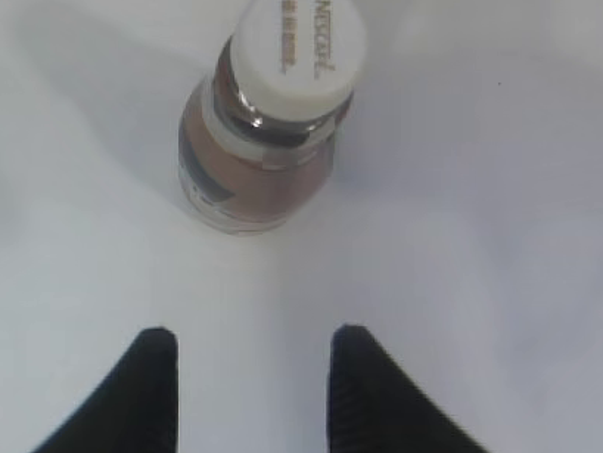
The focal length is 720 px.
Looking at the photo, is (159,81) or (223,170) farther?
(159,81)

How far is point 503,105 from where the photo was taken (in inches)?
13.95

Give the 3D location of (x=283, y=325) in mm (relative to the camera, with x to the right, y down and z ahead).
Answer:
(-8, 44, 324)

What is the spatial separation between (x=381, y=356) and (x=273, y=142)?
0.098 meters

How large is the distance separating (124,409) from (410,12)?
302 mm

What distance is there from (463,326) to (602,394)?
6.8 cm

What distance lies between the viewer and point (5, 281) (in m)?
0.306

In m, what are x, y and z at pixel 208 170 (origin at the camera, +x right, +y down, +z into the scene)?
(-0.031, -0.019, 0.238)

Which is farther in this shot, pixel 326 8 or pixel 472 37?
pixel 472 37

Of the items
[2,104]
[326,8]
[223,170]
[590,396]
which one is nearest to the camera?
[326,8]

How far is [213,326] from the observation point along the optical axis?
0.318 m

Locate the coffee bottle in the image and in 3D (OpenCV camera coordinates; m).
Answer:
(269, 109), at (-0.008, -0.029, 0.177)

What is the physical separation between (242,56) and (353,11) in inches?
1.12

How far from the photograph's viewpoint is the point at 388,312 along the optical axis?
1.089ft

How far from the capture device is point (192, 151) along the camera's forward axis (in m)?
0.242

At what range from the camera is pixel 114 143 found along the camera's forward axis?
0.322 metres

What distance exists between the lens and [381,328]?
331 mm

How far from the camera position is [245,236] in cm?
32.6
